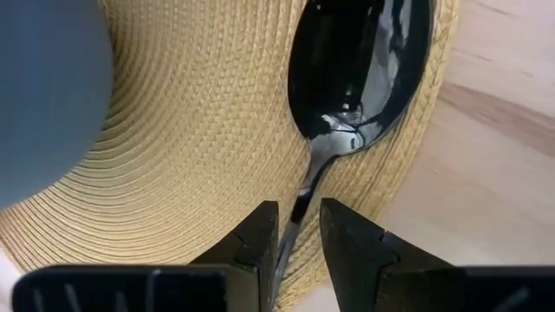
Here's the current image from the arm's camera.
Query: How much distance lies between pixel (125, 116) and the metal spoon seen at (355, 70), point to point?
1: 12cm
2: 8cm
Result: 1: 12cm
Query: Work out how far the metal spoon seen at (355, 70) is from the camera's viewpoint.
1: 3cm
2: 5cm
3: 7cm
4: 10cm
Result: 4: 10cm
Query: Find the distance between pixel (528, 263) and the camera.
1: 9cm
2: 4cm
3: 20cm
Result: 1: 9cm
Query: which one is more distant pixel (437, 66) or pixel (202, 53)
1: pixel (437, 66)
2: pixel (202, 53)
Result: 2: pixel (202, 53)
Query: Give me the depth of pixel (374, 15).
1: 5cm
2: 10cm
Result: 2: 10cm
